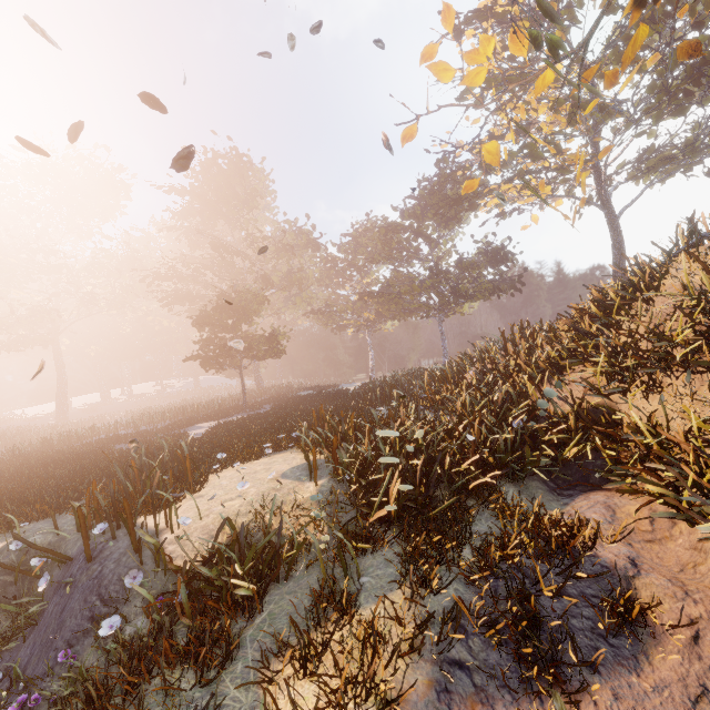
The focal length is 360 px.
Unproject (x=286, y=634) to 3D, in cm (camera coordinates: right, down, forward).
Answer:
(-87, 354, 451)

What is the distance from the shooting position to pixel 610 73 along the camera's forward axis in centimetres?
992

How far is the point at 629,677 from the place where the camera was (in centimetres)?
365

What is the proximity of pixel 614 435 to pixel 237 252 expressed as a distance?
3326 cm

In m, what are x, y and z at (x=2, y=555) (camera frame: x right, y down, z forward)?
(-6.87, 3.91, 6.93)

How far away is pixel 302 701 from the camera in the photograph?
3.59 meters

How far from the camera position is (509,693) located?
3719mm

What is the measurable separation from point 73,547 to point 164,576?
2.52 meters

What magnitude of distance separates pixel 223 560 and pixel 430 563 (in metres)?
3.19

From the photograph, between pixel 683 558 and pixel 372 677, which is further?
pixel 683 558

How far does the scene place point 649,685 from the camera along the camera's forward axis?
11.8 feet

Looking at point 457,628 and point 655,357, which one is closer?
point 457,628

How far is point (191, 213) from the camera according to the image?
38.6 m

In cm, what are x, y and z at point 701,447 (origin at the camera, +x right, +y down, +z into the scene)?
(531, 142, 543)

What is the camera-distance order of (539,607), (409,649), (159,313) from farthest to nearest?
1. (159,313)
2. (539,607)
3. (409,649)

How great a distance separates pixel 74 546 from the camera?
6750mm

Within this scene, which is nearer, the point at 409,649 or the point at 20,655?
the point at 409,649

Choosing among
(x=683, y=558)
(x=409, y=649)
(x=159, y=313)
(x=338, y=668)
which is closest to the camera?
(x=338, y=668)

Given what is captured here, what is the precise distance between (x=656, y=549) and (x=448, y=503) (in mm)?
3049

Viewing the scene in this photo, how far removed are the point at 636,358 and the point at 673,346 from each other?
101 centimetres

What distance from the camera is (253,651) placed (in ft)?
14.1

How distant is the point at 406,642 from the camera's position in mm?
4062

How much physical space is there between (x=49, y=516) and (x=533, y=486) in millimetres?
11413
